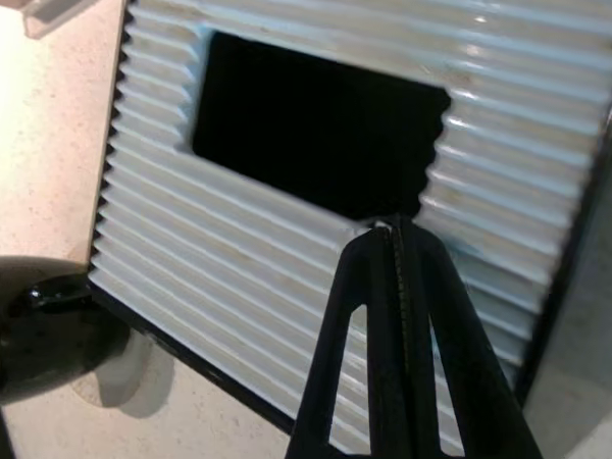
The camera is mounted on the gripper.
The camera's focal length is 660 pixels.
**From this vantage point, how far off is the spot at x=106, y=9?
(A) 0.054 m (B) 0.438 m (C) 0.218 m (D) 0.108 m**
(B)

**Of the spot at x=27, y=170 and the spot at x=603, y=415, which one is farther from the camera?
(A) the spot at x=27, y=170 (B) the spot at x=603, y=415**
(A)

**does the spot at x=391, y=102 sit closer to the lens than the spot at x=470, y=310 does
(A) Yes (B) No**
(B)

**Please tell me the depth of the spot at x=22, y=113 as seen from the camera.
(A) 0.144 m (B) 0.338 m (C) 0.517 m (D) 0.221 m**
(C)

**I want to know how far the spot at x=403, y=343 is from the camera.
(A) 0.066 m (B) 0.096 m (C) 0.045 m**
(B)

